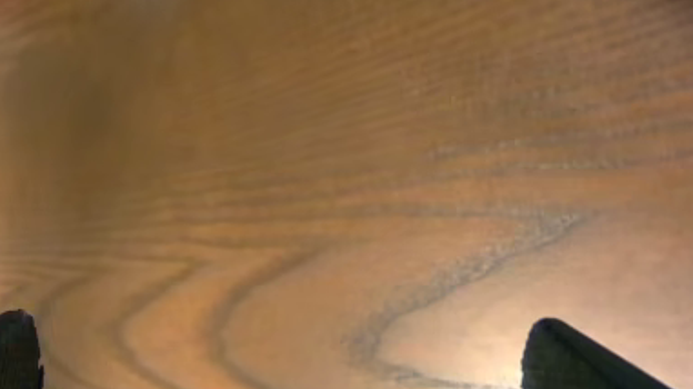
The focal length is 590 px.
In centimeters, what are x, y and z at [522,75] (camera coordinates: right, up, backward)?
(6.1, 4.2, -21.1)

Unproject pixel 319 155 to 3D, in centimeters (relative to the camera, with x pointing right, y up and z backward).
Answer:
(-1.3, 1.8, -26.4)

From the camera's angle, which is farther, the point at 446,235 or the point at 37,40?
the point at 37,40

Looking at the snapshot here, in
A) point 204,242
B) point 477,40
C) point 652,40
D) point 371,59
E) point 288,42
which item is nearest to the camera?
point 652,40

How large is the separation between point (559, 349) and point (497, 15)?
0.15m

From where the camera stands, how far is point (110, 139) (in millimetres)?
364

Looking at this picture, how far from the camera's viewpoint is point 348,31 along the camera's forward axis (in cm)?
25.3

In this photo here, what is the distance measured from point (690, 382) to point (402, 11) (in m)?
0.16

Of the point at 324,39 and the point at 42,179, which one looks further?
the point at 42,179

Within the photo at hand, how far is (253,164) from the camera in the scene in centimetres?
28.8

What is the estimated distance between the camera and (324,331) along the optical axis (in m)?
0.27

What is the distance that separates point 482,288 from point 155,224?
0.648 feet

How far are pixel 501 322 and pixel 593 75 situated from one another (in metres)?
0.09

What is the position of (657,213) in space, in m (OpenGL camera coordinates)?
(0.092, -0.005, -0.189)

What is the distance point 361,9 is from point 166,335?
0.690 ft

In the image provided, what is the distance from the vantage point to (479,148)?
22.1 cm

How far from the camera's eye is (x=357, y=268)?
0.833ft

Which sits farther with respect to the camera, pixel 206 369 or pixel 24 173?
pixel 24 173

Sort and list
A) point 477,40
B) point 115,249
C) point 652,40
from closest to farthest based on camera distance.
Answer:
point 652,40 → point 477,40 → point 115,249

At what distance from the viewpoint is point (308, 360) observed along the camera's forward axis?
271 mm

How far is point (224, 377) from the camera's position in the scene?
30.5 centimetres

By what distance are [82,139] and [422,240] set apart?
0.859 ft

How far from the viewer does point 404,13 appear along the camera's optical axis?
236mm
